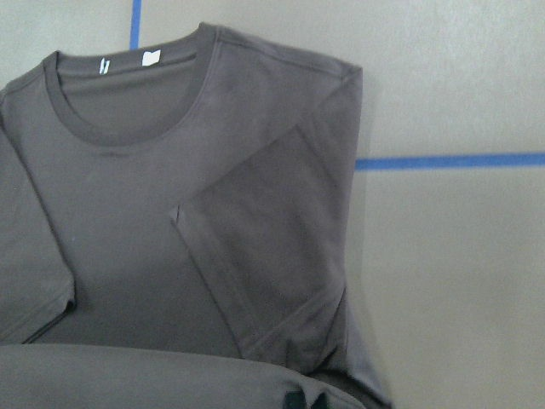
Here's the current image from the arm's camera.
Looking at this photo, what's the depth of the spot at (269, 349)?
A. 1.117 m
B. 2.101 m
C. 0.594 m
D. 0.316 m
D. 0.316 m
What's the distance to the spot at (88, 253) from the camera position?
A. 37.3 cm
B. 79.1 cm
A. 37.3 cm
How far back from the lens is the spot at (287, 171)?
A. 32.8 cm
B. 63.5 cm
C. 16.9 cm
A. 32.8 cm
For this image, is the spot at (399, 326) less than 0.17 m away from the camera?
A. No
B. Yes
A. No
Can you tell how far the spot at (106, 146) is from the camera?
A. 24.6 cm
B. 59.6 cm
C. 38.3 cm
C. 38.3 cm
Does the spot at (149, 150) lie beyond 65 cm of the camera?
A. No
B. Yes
A. No
